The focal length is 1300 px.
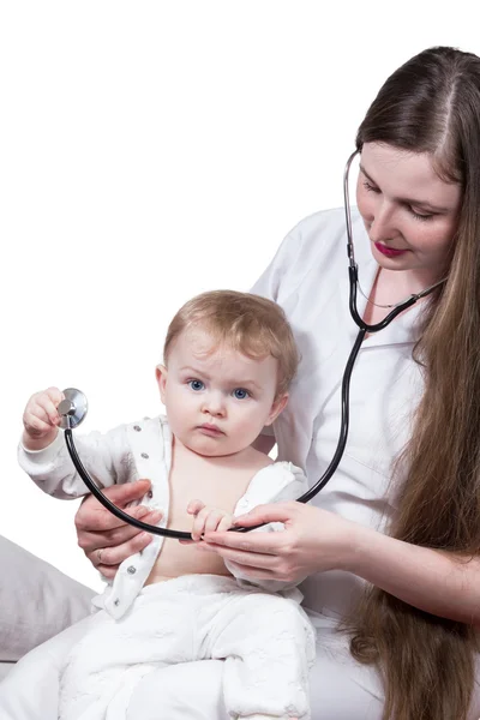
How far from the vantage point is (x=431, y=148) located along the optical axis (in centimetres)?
208

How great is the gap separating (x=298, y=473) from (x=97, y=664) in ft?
1.55

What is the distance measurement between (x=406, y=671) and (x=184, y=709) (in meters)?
0.42

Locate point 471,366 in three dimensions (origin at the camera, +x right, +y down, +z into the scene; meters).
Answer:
(0.40, 0.01, 2.22)

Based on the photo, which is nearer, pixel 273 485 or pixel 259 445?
pixel 273 485

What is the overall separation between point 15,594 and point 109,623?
1.95 ft

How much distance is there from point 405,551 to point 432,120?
2.32ft

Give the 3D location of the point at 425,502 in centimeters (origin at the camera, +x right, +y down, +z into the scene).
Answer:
(32, 24, 222)

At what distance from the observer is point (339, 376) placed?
237 centimetres

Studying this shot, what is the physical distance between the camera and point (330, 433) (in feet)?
7.68

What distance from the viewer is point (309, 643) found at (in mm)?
2113

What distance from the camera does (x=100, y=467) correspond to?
2289 millimetres

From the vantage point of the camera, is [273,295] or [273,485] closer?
[273,485]

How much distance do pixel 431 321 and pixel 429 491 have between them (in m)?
0.30

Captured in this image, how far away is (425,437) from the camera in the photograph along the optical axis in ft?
7.30

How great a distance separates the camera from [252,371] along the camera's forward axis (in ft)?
7.29

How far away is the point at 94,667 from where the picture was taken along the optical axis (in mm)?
2096

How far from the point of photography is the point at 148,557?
7.23ft

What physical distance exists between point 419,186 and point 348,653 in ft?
2.63

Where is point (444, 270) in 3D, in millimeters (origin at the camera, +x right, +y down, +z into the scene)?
(362, -158, 2293)
